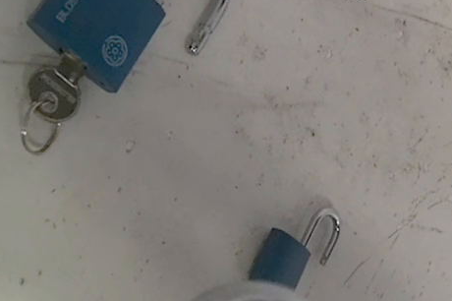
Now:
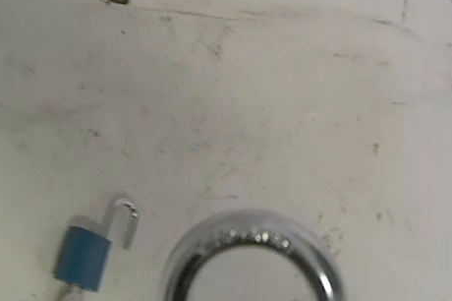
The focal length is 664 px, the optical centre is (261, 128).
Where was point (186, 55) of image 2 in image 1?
[415, 65]
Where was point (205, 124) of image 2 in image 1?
[422, 145]
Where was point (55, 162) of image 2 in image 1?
[269, 156]
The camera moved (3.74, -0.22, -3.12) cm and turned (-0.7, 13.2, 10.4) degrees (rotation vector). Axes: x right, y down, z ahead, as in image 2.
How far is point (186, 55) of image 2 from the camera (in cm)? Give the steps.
Match in image 1: (415, 65)
Lens distortion: small, but non-square pixels can throw off triangulation
Depth by eye ≈ 40.0 cm
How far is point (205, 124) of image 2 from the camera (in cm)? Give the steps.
Match in image 1: (422, 145)
Lens distortion: small
Without the rotation = (422, 145) rotated by (0.7, -13.2, -10.4) degrees = (266, 122)
Shift in x = 266 - 205 = 61 px
Pixels from centre = 266 - 261 = 5 px
Depth = (focal length * move right - pixels from centre * move ahead) / shift = (664 * 3.74 - 5 * (-3.12)) / 61 = (2483.36 - (-15.6)) / 61 = 2498.96 / 61 = 41.0 cm
